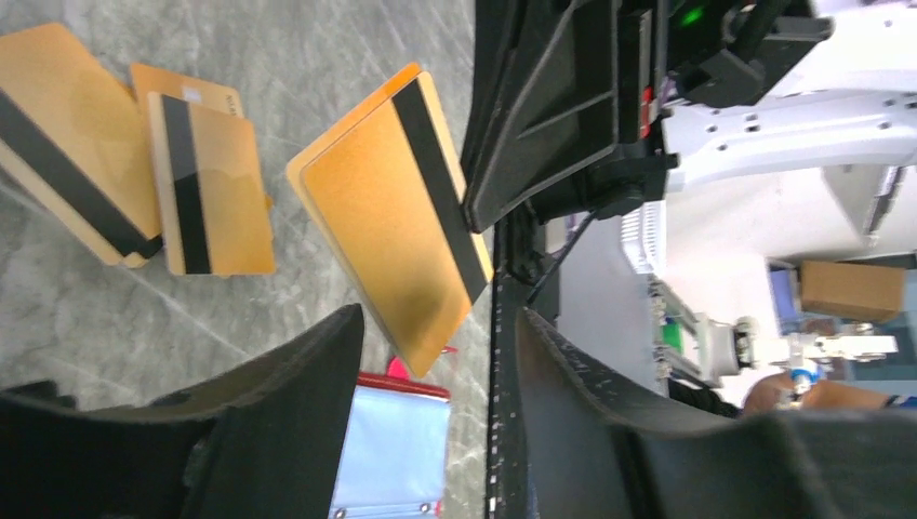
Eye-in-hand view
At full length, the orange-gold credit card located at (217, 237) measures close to 85 millimeters.
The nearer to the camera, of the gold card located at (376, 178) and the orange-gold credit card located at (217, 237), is the gold card.
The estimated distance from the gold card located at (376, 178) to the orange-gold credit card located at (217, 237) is 131 millimeters.
